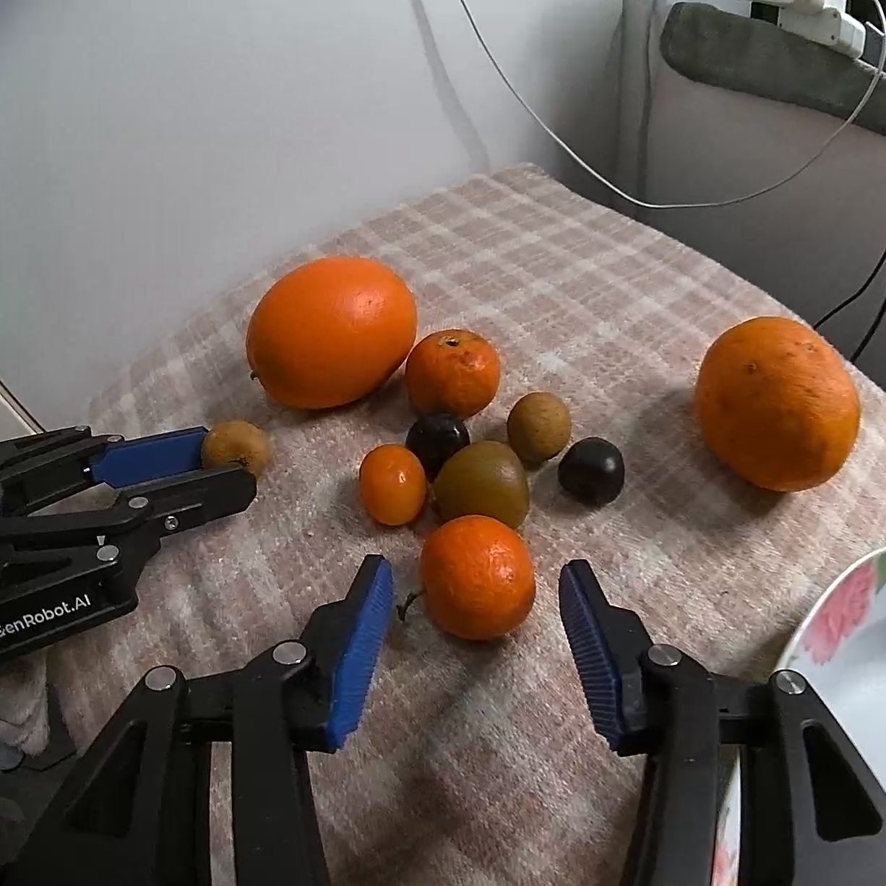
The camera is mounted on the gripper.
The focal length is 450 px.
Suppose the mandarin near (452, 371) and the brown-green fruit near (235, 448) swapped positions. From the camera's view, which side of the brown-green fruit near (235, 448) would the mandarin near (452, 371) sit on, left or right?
Left.

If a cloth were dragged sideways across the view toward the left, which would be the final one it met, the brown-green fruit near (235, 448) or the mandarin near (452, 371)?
The brown-green fruit.

